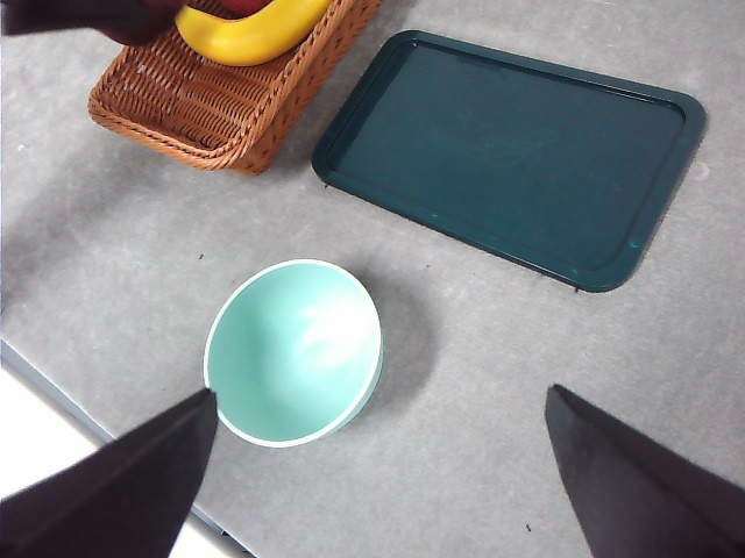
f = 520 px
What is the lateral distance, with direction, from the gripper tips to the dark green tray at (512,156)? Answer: Right: 9.8 cm
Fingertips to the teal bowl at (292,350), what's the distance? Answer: Roughly 27.7 cm
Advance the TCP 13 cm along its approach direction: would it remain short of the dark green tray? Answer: Yes
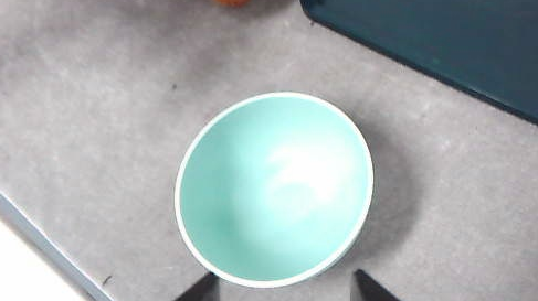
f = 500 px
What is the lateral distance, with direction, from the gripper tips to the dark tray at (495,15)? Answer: Right: 14.8 cm
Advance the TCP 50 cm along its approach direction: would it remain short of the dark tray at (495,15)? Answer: No
